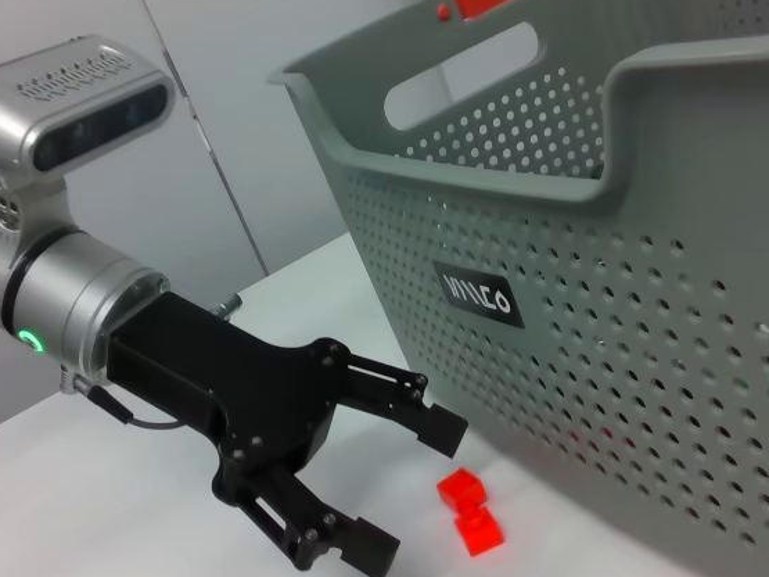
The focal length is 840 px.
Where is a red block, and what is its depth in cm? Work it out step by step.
Position in the image: (462, 491)
Opposite edges: (451, 476), (474, 509)
Apparent size = sqrt((474 - 451)^2 + (509 - 476)^2) = 40 px
Actual size ≈ 1.7 cm
Distance = focal length * actual size / apparent size = 840 * 1.7 / 40 = 35.7 cm
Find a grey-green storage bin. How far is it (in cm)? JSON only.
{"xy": [613, 369], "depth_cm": 27.2}
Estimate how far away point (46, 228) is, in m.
0.357
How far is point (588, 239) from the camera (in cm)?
24.7
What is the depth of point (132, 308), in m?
0.359
